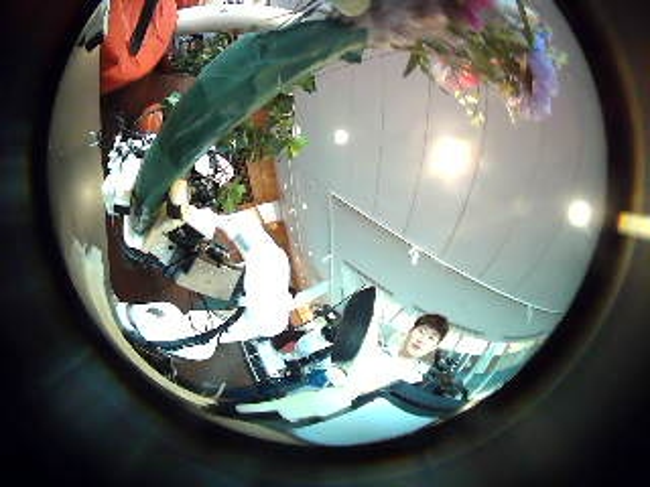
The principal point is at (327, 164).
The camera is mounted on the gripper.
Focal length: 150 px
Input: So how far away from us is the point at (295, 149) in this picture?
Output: Estimated at 2.176 m.
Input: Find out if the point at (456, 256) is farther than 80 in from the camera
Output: no
